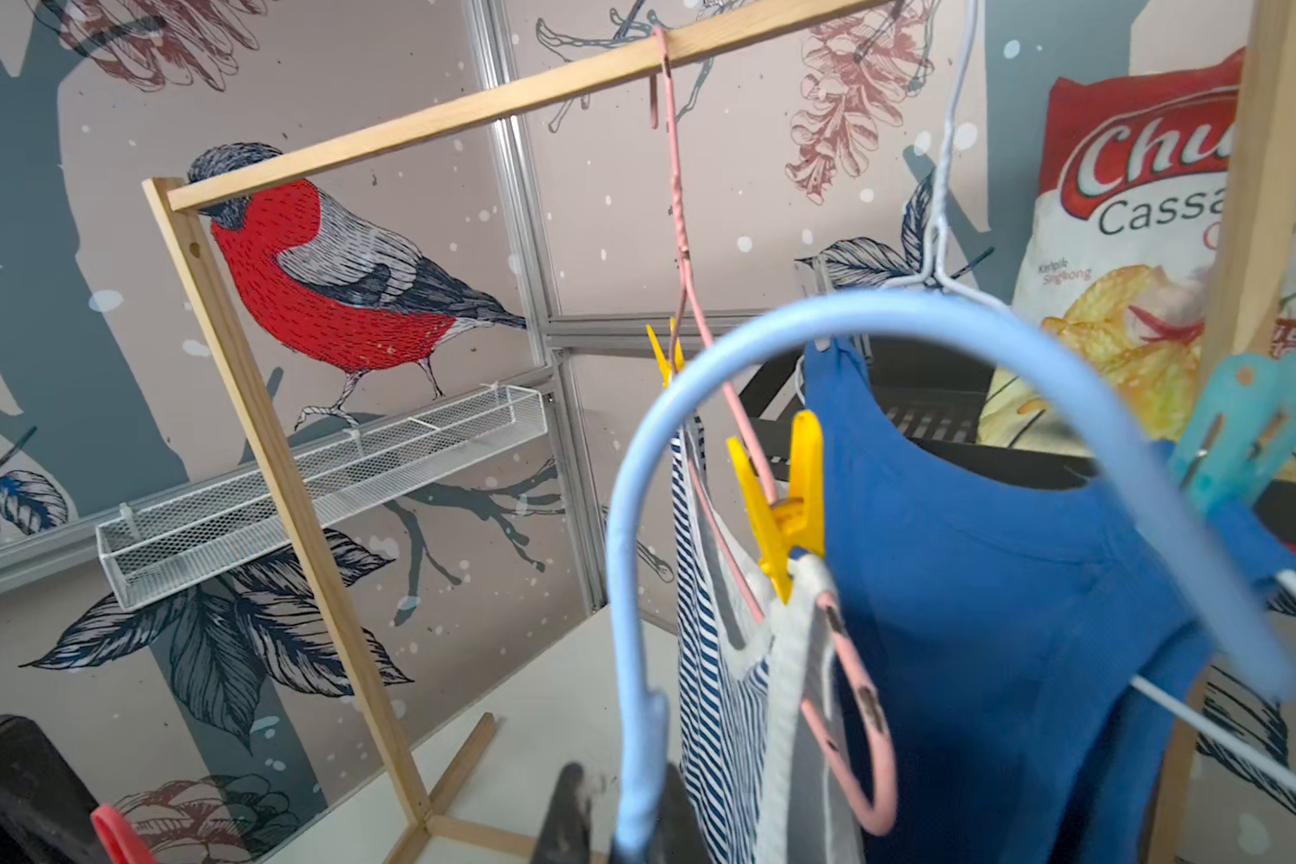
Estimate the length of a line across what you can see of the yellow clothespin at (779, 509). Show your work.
True size ≈ 2.1 cm
Opposite edges: (749, 518), (823, 498)
Size in the image = sqrt((823 - 749)^2 + (518 - 498)^2) = 77 px
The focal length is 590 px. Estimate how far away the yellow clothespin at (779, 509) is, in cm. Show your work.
Depth = focal length * true size / size in the image = 590 * 2.1 / 77 = 16.1 cm
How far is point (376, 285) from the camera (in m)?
0.695
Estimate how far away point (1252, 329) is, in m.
0.232
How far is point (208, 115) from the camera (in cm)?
56.5
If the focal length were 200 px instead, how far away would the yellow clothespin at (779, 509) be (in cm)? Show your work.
Depth = focal length * true size / size in the image = 200 * 2.1 / 77 = 5.5 cm
